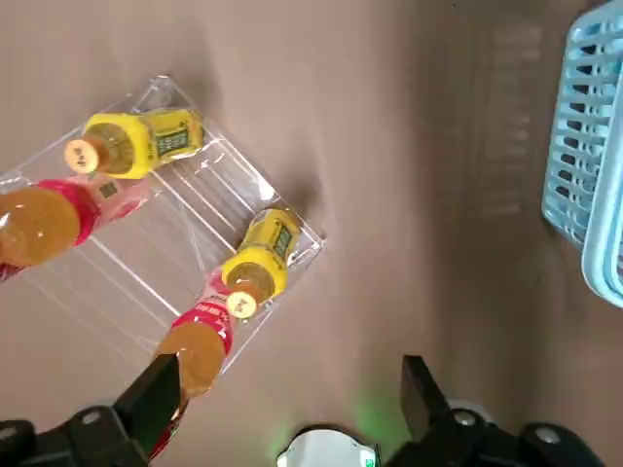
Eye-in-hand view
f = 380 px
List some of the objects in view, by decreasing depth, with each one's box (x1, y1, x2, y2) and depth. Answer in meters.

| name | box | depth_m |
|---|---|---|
| clear plastic tray | [0, 76, 323, 372] | 0.604 |
| light blue plastic basket | [542, 0, 623, 307] | 0.410 |
| yellow label bottle | [223, 208, 301, 319] | 0.380 |
| yellow label bottle | [65, 109, 203, 179] | 0.346 |

